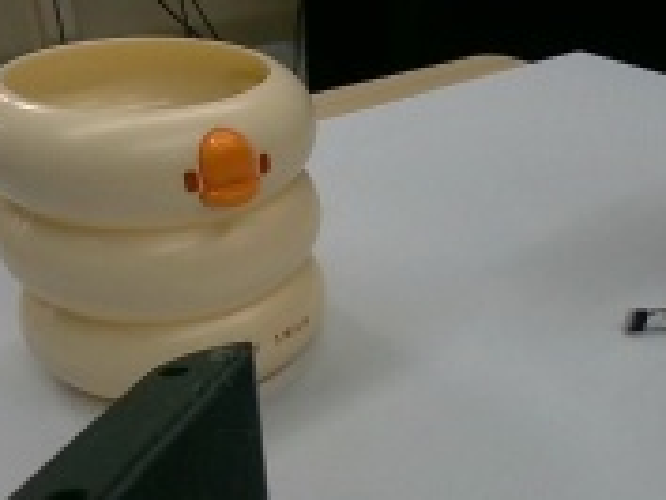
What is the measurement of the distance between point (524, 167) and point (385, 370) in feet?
0.702

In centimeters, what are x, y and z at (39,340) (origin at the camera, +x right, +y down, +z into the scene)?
(-9.2, 3.0, 28.5)

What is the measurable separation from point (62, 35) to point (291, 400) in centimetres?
156.3

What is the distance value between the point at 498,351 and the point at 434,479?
76 mm

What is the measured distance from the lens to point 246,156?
247 mm

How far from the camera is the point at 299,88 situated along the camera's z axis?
281 mm

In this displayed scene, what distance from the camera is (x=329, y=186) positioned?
1.463 ft

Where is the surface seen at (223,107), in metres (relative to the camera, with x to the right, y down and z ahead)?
(-0.029, -0.040, 0.250)

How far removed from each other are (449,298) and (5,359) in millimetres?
166

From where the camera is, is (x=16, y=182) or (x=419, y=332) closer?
(x=16, y=182)

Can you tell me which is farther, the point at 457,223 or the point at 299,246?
the point at 457,223

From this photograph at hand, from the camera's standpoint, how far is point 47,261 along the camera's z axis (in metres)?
0.264

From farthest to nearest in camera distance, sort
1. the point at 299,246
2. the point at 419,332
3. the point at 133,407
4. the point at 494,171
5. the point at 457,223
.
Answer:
the point at 494,171 → the point at 457,223 → the point at 419,332 → the point at 299,246 → the point at 133,407

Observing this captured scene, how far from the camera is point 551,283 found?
35.0cm

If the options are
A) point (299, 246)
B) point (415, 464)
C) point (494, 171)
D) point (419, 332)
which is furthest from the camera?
point (494, 171)

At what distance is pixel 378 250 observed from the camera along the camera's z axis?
15.03 inches

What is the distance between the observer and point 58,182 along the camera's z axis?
247 mm

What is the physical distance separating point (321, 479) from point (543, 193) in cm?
24.3

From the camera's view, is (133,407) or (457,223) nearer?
(133,407)

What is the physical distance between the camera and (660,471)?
9.55 inches

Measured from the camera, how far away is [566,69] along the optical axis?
25.18 inches

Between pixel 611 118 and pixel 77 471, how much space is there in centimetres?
52.4

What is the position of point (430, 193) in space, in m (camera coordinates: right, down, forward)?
(0.053, -0.030, 0.438)
